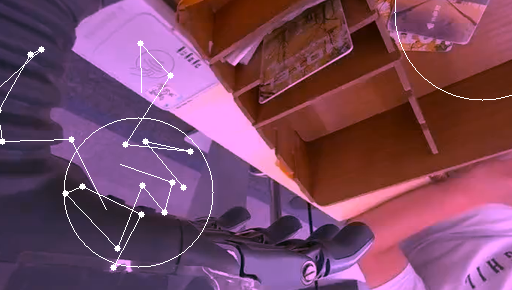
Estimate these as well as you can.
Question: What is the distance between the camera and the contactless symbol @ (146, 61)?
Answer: about 27.2 cm

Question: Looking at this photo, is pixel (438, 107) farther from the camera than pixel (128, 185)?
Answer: no

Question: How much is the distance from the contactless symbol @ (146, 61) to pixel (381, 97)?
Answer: about 18.9 cm

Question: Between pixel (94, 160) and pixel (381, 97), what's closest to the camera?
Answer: pixel (381, 97)

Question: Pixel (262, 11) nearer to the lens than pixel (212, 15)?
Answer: yes

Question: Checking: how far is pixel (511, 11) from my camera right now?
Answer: about 18.9 cm

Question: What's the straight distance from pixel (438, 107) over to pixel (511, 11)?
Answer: about 7.0 cm

